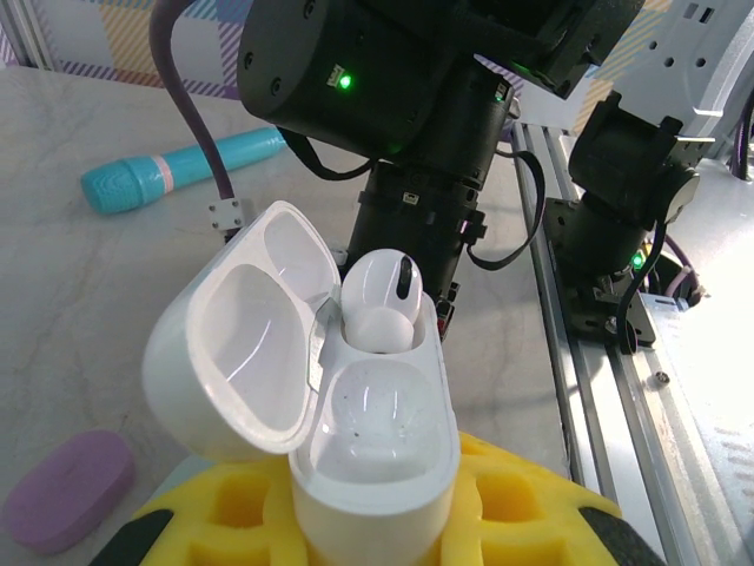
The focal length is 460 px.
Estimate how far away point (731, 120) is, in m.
0.620
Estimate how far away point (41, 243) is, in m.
0.389
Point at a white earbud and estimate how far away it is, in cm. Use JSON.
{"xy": [383, 288], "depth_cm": 8.7}
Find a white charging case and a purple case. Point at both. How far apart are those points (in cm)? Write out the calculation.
White charging case: pixel (377, 442), depth ~ 6.4 cm
Purple case: pixel (64, 491), depth ~ 22.7 cm
Difference in the image plane ~ 17.3 cm
Depth difference = 22.7 - 6.4 = 16.3 cm
Total distance = sqrt(difference in the image plane**2 + depth difference**2) = sqrt(17.3**2 + 16.3**2) = 23.8 cm
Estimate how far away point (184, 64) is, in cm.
69.3
